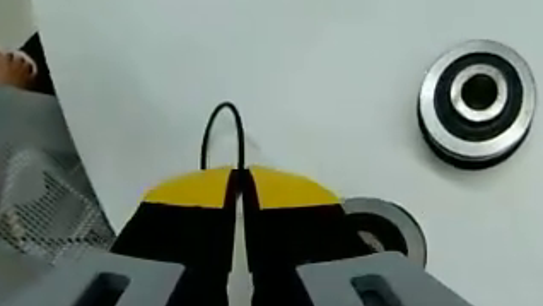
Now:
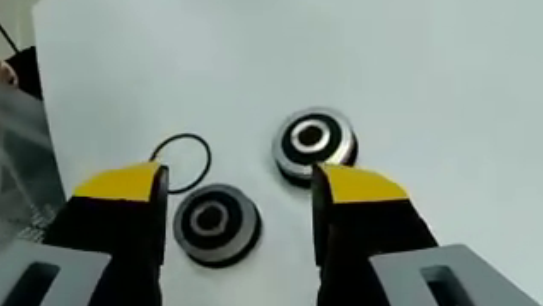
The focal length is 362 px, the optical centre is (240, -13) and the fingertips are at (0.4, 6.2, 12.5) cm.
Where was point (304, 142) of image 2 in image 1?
[471, 102]
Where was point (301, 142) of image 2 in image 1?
[466, 103]
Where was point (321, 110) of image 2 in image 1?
[479, 47]
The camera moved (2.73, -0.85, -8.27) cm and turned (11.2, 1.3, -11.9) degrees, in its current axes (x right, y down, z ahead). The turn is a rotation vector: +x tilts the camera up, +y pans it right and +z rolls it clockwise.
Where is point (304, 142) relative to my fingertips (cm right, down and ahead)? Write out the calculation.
Same point in image 1: (471, 102)
Lens distortion: too large to triangulate
Estimated depth ≈ 16.4 cm
Right of the camera ≈ 3.2 cm
Down from the camera ≈ 7.6 cm
Offset = (right, down, depth) - fingertips = (3.2, 7.6, 16.4) - (0.4, 6.2, 12.5) = (2.8, 1.4, 3.9) cm
Is that point where the fingertips would close? no
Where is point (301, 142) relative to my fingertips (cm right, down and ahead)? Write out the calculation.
Same point in image 1: (466, 103)
Lens distortion: too large to triangulate
Estimated depth ≈ 16.5 cm
Right of the camera ≈ 3.0 cm
Down from the camera ≈ 7.6 cm
Offset = (right, down, depth) - fingertips = (3.0, 7.6, 16.5) - (0.4, 6.2, 12.5) = (2.6, 1.4, 4.0) cm
Is that point where the fingertips would close? no
